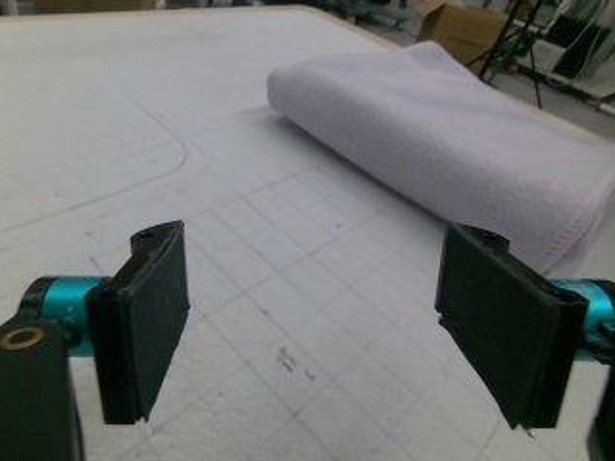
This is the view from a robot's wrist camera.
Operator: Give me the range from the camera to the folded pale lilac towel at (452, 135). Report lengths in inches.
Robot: Roughly 9.0 inches
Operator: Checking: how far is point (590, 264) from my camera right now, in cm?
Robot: Roughly 24.2 centimeters
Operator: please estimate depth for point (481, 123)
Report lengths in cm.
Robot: Roughly 26.4 centimeters
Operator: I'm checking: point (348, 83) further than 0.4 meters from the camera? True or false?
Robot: False
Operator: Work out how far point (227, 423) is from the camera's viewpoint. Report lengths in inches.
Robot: Roughly 4.9 inches
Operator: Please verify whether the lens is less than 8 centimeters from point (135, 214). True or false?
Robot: False
